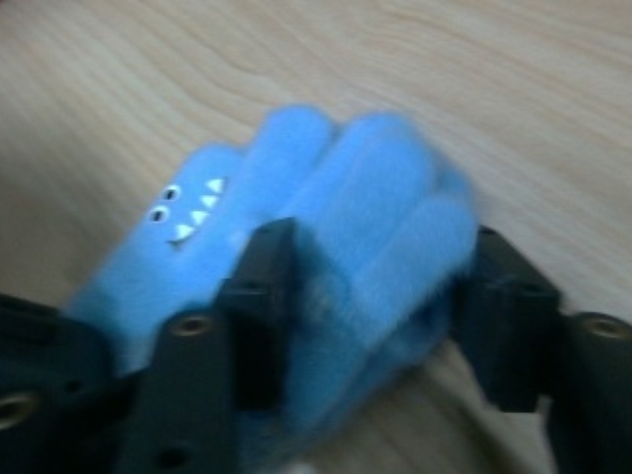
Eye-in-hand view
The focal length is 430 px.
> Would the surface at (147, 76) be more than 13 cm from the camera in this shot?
Yes.
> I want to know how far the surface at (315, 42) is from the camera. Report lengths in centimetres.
Roughly 15.4 cm.
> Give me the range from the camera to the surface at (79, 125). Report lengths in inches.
Roughly 6.3 in.
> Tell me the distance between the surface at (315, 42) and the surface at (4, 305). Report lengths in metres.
Roughly 0.124 m.
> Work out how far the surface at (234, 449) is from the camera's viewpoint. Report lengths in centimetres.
Roughly 4.7 cm.
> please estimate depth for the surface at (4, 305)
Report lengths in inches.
Roughly 3.2 in.
